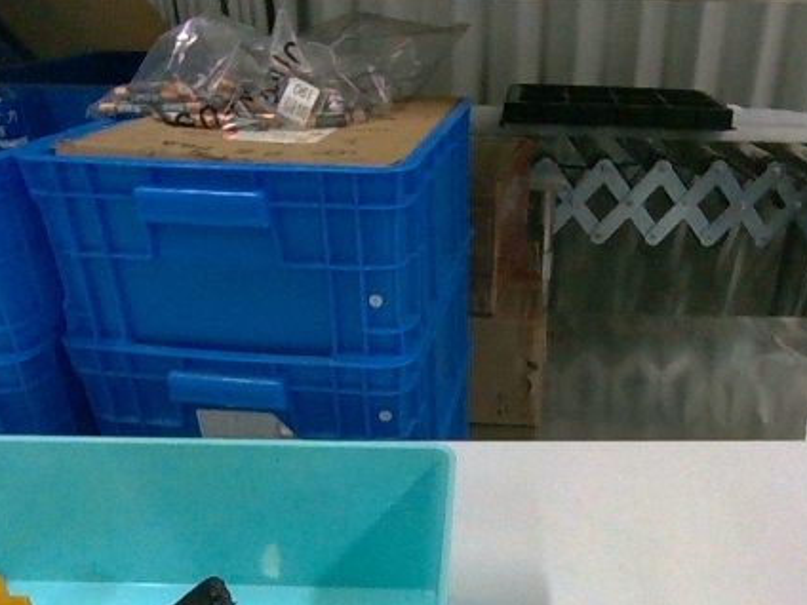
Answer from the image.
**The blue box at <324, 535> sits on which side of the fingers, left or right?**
left

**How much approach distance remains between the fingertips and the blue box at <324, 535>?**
10.7 inches

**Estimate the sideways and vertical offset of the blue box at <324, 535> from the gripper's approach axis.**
4.0 inches left, 8.5 inches down

